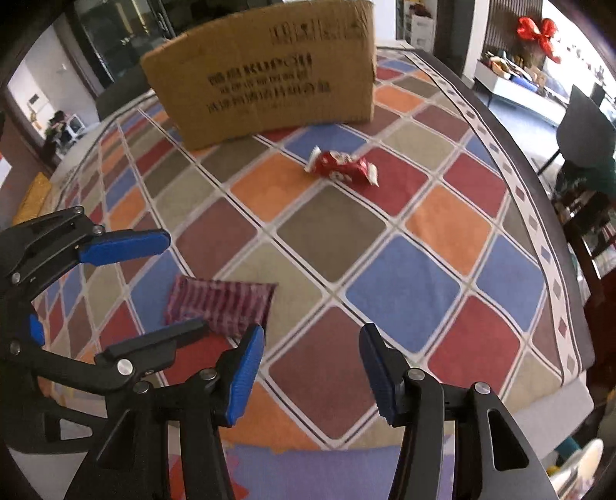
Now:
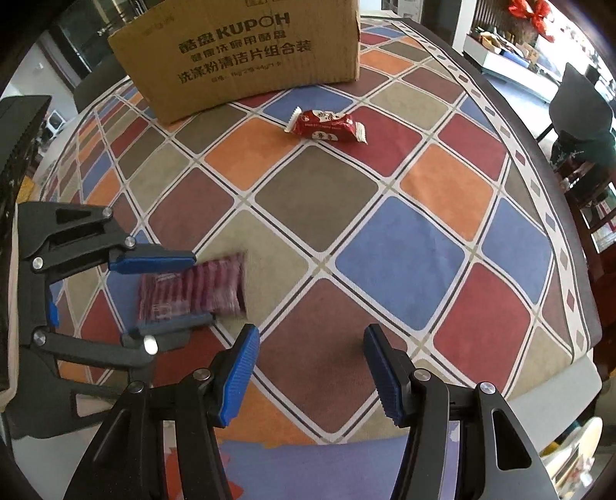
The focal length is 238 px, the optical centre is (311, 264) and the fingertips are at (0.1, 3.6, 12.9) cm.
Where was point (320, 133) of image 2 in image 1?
[336, 173]
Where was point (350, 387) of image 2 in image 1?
[353, 400]
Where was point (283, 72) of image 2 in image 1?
[304, 110]
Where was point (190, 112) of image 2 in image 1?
[215, 140]
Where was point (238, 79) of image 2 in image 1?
[262, 113]
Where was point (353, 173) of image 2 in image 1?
[364, 213]
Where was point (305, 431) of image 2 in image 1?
[311, 436]
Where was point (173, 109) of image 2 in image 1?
[200, 136]
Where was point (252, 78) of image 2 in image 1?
[275, 113]
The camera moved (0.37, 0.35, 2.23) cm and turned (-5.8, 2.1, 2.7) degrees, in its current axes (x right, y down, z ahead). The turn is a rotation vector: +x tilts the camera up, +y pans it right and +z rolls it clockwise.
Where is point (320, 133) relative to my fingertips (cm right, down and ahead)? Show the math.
Same point in image 1: (336, 173)
Lens distortion: too large to triangulate
Depth ≈ 16.4 cm
Right of the camera ≈ 0.7 cm
Down from the camera ≈ -10.2 cm
Offset = (right, down, depth) - fingertips = (0.7, -10.2, 16.4) - (0.1, 3.6, 12.9) = (0.6, -13.8, 3.5) cm
Between the fingers? no
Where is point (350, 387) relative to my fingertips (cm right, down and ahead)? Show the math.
Same point in image 1: (353, 400)
Lens distortion: too large to triangulate
Depth ≈ 11.6 cm
Right of the camera ≈ 2.1 cm
Down from the camera ≈ 6.7 cm
Offset = (right, down, depth) - fingertips = (2.1, 6.7, 11.6) - (0.1, 3.6, 12.9) = (2.0, 3.1, -1.3) cm
Between the fingers? no
